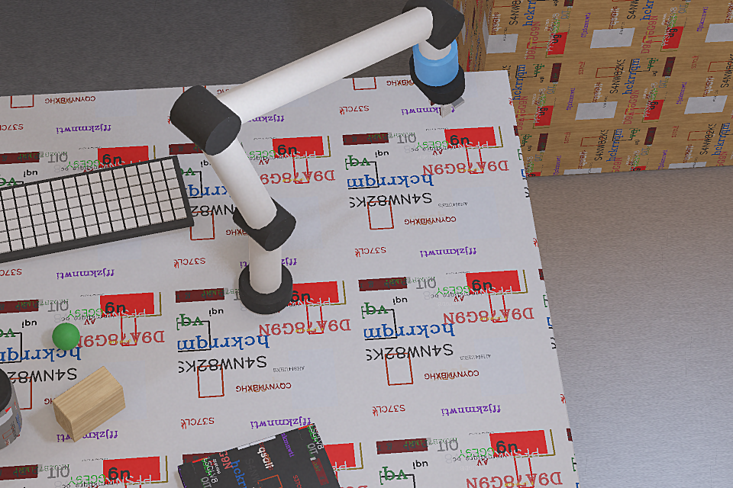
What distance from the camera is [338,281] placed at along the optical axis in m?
2.743

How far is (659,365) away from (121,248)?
4.675ft

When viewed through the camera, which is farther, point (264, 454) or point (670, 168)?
point (670, 168)

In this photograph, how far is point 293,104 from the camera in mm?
2926

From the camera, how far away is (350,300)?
2725 mm

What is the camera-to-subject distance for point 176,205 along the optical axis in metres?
2.789

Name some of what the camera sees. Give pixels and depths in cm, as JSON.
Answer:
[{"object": "block", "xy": [88, 403], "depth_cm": 254.4}]

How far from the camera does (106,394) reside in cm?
255.3

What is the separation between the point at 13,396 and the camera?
2.515 metres

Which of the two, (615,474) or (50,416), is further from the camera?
(615,474)

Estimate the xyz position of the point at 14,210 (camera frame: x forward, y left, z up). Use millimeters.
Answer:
(2773, 530, 50)

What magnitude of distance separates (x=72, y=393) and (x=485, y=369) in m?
0.591

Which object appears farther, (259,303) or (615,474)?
(615,474)

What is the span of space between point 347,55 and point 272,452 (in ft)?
1.861

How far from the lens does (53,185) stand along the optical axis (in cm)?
280.2

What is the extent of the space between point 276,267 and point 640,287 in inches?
56.34

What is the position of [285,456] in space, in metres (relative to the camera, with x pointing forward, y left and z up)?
(2.558, 0.113, -0.295)

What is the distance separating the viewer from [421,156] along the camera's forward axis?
2.877 metres
